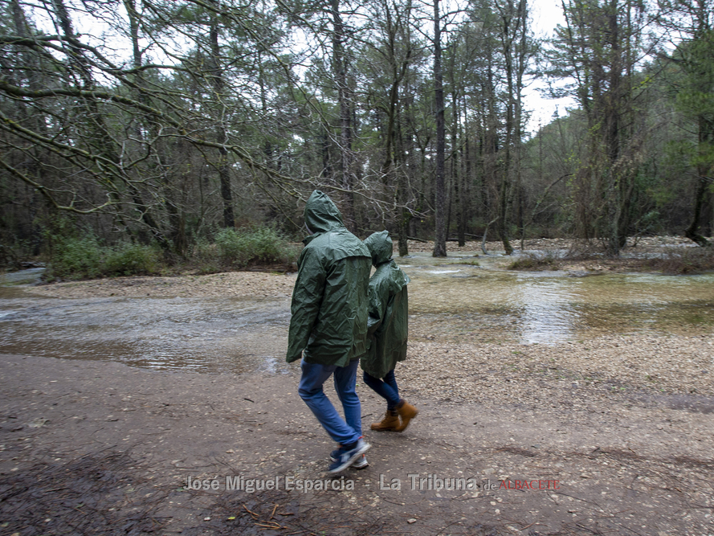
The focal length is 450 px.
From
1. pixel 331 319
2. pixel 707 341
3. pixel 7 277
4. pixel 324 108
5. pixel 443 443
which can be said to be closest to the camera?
pixel 331 319

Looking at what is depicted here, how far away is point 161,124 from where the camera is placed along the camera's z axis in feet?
20.8

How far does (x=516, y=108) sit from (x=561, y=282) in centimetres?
1367

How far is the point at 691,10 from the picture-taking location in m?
14.6

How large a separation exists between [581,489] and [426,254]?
2238cm

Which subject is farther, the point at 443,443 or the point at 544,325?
the point at 544,325

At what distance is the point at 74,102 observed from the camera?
6.35 metres

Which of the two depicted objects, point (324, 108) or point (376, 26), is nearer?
point (324, 108)

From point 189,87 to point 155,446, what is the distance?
17.2ft

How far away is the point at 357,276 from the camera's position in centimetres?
313

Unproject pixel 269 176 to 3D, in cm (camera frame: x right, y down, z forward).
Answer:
(-128, -134, 665)

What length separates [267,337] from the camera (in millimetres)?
7539

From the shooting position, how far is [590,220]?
1736 cm

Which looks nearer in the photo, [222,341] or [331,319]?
[331,319]

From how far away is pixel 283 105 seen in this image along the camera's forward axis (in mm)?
7001

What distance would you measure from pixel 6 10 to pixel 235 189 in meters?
4.00

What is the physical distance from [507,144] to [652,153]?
8134 mm

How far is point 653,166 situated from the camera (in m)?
20.6

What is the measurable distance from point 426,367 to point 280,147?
4.56 meters

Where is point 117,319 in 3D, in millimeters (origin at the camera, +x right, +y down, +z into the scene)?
(-4714, 1015, 9053)

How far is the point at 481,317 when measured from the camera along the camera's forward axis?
350 inches

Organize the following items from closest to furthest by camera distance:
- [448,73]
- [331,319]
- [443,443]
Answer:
1. [331,319]
2. [443,443]
3. [448,73]

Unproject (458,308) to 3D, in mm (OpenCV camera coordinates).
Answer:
(2210, 892, 9755)
